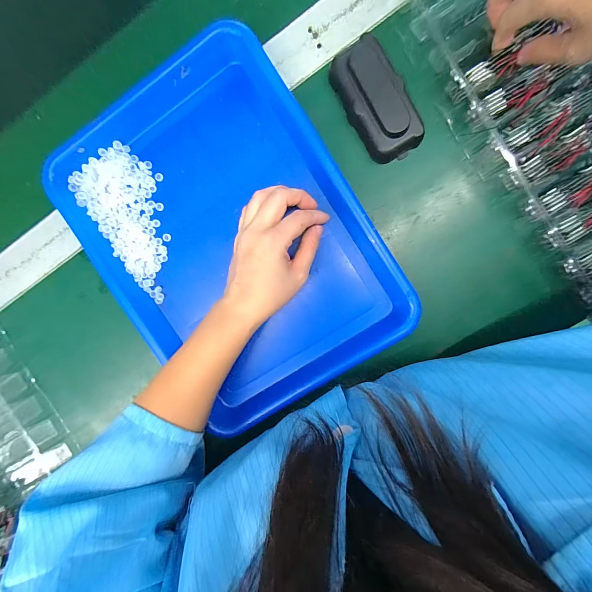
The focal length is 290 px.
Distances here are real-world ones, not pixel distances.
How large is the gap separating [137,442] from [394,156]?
0.33 m

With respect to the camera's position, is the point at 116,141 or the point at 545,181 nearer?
the point at 545,181

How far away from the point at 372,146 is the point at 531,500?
276mm

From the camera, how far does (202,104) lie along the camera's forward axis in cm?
28.5

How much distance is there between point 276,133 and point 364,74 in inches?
3.64

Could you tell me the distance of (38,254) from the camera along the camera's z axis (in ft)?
1.06

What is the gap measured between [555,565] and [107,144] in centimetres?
42.4

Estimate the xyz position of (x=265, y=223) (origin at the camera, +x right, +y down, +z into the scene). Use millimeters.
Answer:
(-26, -62, 244)

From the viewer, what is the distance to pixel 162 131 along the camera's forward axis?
290 millimetres

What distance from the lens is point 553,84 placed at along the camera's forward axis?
0.25 metres

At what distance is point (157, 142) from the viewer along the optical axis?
29.2 centimetres

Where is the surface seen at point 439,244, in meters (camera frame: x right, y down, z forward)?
(0.143, -0.052, 0.286)

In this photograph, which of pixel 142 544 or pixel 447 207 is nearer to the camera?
pixel 142 544

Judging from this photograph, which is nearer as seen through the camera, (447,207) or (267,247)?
(267,247)

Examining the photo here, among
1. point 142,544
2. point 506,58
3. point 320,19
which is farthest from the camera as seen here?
point 320,19

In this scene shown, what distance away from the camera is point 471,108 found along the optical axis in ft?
0.83

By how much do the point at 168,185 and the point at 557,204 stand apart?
1.216 ft

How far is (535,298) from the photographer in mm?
276

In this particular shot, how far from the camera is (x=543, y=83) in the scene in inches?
9.70

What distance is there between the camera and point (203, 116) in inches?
11.27

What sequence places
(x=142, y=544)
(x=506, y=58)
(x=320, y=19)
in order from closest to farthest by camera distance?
(x=142, y=544) < (x=506, y=58) < (x=320, y=19)

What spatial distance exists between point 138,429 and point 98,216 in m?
0.22

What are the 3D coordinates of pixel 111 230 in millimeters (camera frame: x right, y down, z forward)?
(-193, -68, 298)
